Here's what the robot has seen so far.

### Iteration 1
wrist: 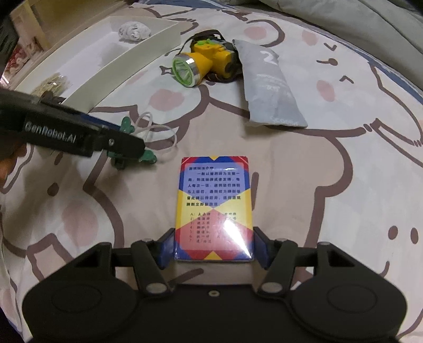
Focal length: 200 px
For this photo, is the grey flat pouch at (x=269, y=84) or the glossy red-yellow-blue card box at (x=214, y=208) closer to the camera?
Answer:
glossy red-yellow-blue card box

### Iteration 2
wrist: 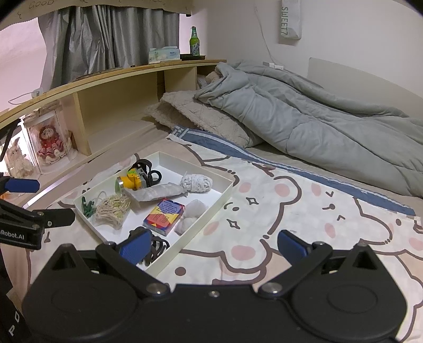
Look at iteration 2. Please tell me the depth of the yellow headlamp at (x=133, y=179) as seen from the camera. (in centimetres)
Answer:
48.0
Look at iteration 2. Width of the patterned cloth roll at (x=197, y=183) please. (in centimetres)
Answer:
4.9
